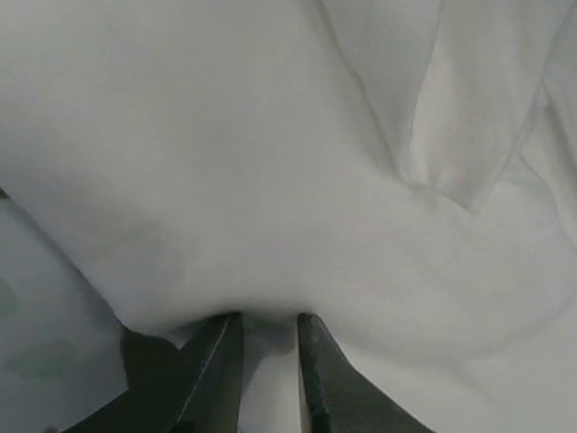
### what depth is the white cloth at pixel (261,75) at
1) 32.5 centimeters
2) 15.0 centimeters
2

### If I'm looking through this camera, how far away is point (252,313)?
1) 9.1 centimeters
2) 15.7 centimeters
2

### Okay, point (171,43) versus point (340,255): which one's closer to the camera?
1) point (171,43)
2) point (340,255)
1

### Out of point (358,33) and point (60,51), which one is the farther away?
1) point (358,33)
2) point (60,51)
1

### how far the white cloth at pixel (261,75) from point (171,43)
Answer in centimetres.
2.3 centimeters

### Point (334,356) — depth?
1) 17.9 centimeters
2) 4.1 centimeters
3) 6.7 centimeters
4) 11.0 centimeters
4

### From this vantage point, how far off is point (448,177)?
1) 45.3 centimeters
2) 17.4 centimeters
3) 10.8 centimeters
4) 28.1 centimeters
2

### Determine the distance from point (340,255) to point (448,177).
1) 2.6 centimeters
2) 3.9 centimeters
2

